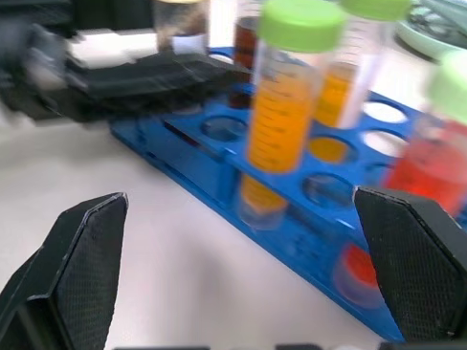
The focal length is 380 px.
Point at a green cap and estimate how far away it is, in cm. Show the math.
Pixel: (297, 24)
Edges: (261, 15), (341, 33)
Size in the image = sqrt((341 - 261)^2 + (33 - 15)^2) = 82 px
Physical size: about 3.1 cm
Depth = focal length * physical size / size in the image = 380 * 3.1 / 82 = 14.4 cm
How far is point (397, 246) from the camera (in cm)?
8.3
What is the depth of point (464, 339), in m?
0.066
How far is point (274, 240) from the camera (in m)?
0.202
